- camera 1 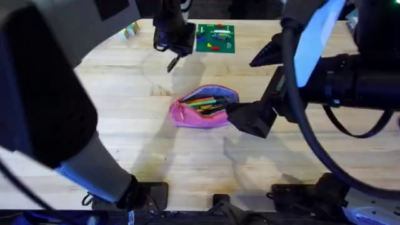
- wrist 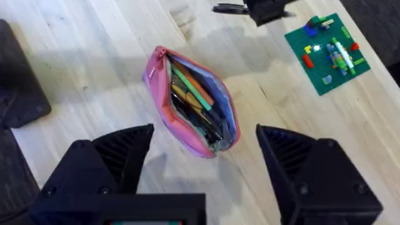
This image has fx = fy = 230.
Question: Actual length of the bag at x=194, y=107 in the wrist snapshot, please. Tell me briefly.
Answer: It's 21.4 cm long.

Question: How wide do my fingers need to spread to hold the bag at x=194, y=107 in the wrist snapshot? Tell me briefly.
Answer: 11.7 cm, roughly.

